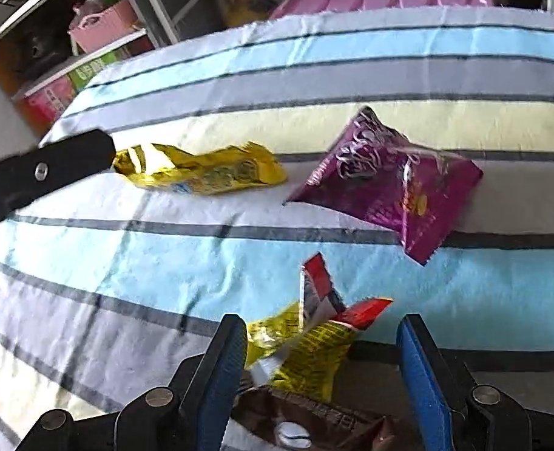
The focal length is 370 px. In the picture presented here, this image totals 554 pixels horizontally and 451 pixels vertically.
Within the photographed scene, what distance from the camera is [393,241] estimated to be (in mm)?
154

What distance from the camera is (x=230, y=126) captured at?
0.809ft

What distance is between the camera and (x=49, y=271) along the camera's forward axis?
0.227m

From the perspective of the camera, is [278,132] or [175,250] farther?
[278,132]

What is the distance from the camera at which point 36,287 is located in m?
0.223

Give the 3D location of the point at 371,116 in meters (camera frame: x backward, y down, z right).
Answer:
(-0.150, -0.046, 0.039)

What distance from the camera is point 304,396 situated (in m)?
0.113

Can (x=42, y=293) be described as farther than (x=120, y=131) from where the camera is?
No

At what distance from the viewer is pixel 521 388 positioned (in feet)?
0.328

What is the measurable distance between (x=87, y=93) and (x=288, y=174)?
1.181ft

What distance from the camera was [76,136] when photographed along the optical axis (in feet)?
0.427

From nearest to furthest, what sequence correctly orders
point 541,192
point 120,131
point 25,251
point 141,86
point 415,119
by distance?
point 541,192 → point 415,119 → point 25,251 → point 120,131 → point 141,86

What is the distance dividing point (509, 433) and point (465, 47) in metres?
0.255

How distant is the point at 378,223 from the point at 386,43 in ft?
0.573

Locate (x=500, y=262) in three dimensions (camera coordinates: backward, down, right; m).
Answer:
(-0.130, 0.015, 0.089)

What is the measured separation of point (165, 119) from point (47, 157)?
17.9 centimetres

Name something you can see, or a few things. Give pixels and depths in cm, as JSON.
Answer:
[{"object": "brown wrapper", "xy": [315, 428], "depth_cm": 10.5}, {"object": "gold wrapper", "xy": [199, 170], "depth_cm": 19.6}, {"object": "yellow-red wrapper", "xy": [309, 340], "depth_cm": 11.5}]

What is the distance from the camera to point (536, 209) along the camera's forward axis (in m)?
0.136
